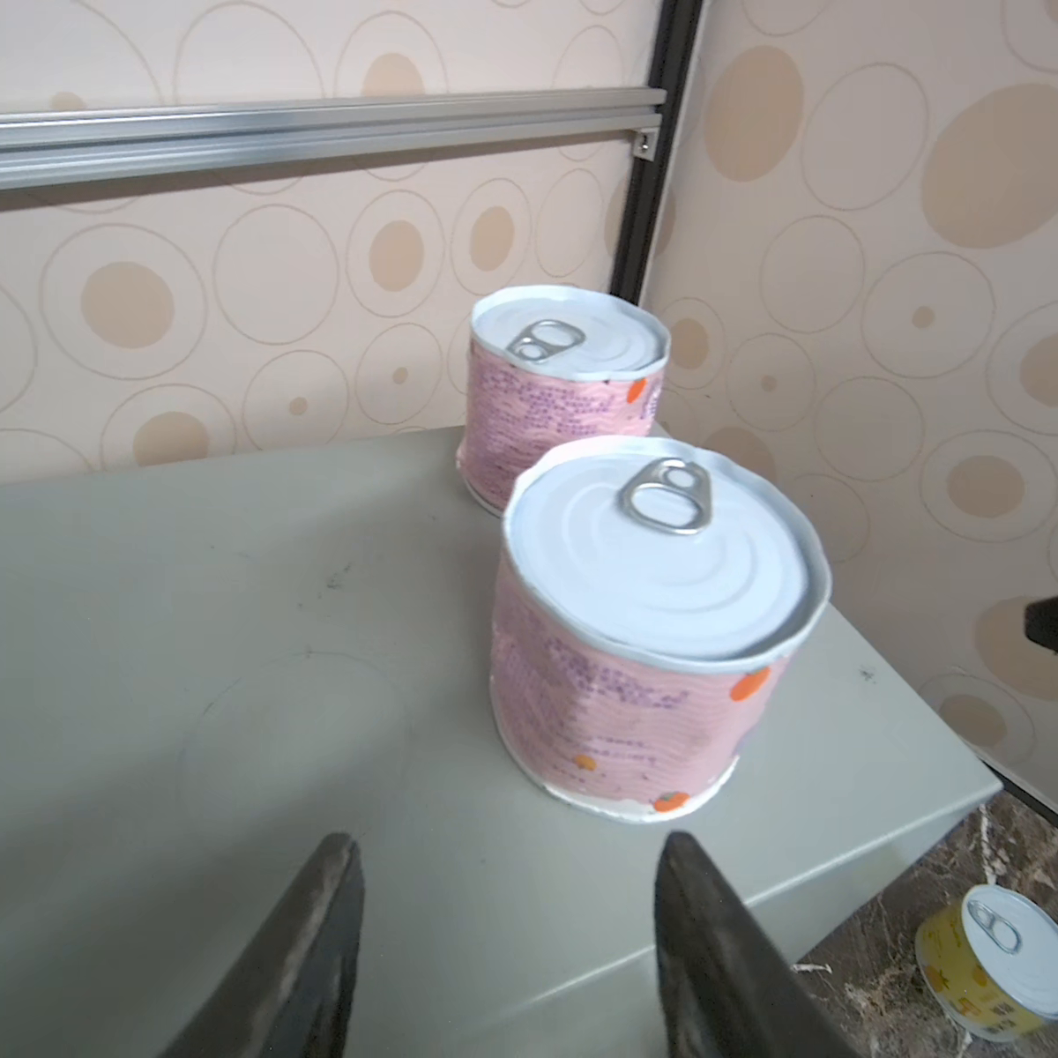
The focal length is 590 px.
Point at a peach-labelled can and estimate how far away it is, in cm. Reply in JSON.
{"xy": [569, 350], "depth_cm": 20.5}
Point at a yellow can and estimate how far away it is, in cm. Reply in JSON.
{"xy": [1004, 979], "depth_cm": 39.1}
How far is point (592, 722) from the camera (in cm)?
13.1
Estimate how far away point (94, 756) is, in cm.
15.5
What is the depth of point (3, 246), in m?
0.362
